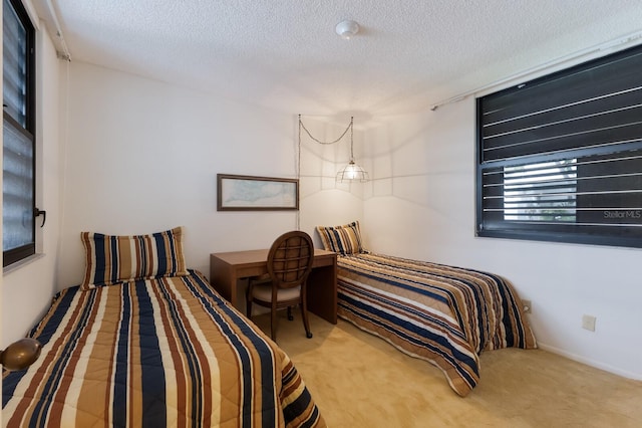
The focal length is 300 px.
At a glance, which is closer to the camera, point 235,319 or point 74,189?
point 235,319

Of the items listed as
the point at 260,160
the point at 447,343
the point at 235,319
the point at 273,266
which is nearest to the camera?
the point at 235,319

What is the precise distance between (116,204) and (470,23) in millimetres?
2913

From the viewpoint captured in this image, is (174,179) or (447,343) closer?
(447,343)

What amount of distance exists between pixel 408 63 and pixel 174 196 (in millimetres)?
2301

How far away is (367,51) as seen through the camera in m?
2.19

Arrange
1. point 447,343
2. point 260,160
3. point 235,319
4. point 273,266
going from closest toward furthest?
point 235,319
point 447,343
point 273,266
point 260,160

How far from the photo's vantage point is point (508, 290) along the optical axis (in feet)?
8.39

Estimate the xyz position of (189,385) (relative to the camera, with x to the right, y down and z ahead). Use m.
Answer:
(-0.47, 0.60, 1.07)

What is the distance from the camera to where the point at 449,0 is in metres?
1.69

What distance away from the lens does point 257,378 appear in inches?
47.5

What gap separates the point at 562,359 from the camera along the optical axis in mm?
2277

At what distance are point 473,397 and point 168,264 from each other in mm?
2371

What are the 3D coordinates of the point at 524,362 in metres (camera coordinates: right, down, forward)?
(1.50, 1.09, 2.23)

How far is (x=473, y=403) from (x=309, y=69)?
2.57 metres

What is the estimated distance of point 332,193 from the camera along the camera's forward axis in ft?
12.6

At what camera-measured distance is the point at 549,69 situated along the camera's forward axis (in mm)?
2402

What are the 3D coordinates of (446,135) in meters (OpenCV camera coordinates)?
(1.30, -0.81, 3.12)

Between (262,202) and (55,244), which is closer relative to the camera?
(55,244)

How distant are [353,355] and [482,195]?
6.11 ft

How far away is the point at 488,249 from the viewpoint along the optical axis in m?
2.78

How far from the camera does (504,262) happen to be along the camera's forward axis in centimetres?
267

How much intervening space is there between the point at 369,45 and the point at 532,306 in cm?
243
